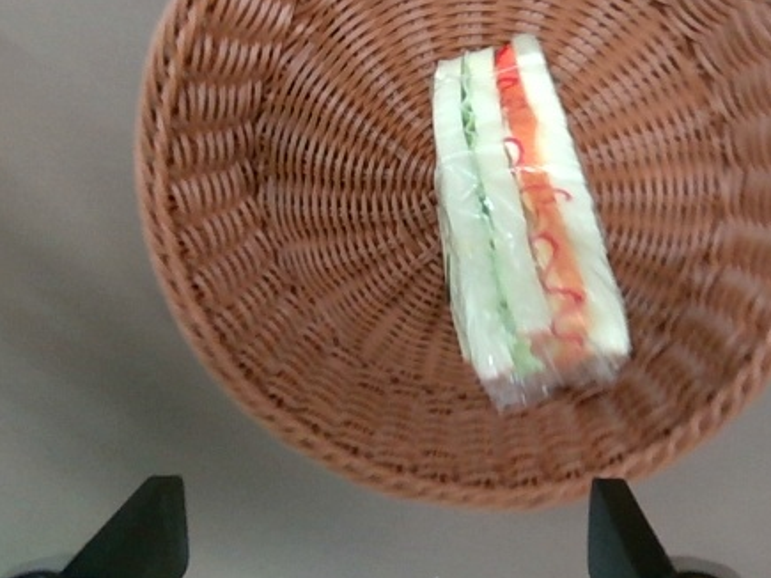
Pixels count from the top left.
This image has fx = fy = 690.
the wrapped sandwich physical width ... 5.6 cm
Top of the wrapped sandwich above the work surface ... 12.1 cm
